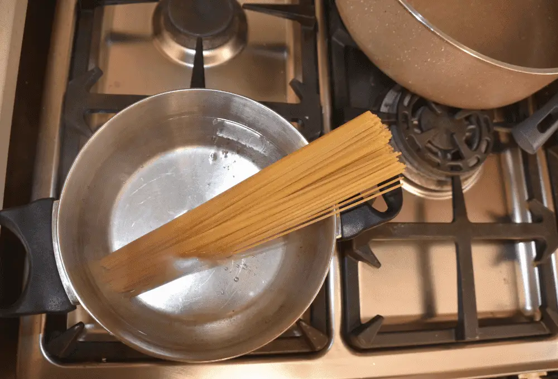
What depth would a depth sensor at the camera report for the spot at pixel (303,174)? 460 mm.
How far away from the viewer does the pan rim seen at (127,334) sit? 483 mm.
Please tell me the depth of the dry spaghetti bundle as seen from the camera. 477 mm.
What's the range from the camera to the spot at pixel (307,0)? 611 mm.
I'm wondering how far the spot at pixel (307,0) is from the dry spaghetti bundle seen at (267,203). 241 mm.
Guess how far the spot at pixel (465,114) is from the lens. 590 mm.
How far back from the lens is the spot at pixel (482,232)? 576 mm.
